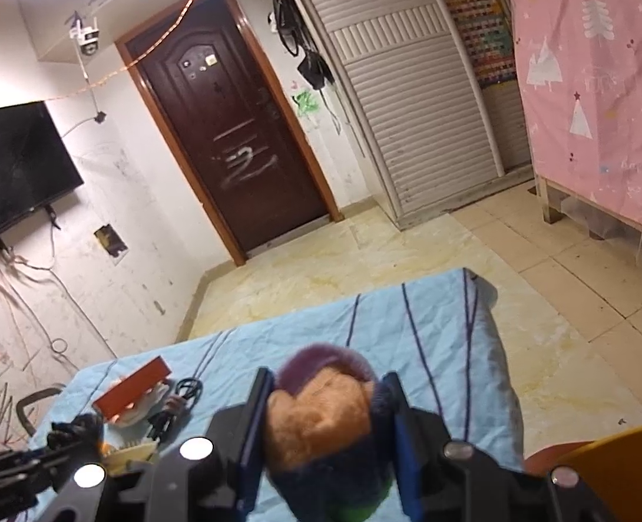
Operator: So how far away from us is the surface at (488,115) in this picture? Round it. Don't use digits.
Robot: one hundred eighty-nine centimetres
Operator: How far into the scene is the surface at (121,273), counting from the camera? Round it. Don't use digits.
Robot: one hundred seventy-nine centimetres
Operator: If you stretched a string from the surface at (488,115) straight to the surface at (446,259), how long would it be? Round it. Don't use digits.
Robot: ninety-seven centimetres
